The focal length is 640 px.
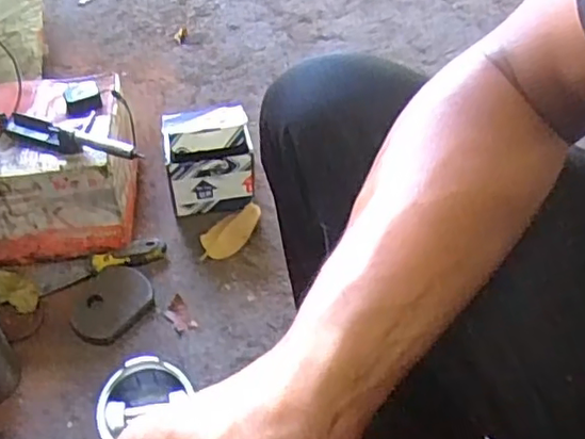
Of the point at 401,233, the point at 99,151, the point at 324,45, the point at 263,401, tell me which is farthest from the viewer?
the point at 324,45

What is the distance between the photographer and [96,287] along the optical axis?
0.846 metres

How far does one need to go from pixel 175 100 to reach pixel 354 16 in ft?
1.388

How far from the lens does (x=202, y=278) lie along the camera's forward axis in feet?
2.858

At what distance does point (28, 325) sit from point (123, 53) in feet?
2.124

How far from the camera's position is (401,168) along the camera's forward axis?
35.7 cm

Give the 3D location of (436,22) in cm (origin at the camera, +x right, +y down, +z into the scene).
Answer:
(27.9, -38.7, 127.8)

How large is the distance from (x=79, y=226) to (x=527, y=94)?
0.639 meters

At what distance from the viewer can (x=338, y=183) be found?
1.431ft

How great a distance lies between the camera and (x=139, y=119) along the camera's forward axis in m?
1.099

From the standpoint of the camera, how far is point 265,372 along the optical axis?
0.948ft

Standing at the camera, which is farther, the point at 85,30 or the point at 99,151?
the point at 85,30

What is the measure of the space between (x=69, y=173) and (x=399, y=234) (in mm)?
565

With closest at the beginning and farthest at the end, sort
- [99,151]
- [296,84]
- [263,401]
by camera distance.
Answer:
[263,401], [296,84], [99,151]

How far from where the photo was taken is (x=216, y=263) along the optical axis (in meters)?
0.889

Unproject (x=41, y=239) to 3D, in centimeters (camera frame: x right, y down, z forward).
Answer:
(-34.4, 2.8, 84.6)

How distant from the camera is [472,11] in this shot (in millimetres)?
1273

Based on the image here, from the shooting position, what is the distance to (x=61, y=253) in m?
0.867

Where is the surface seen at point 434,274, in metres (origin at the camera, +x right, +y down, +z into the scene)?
(0.067, 0.026, 0.326)

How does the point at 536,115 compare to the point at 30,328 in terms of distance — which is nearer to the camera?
the point at 536,115

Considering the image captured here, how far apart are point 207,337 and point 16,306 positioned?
26.0 cm

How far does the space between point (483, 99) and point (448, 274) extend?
0.102 meters

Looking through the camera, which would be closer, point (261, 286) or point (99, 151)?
point (99, 151)
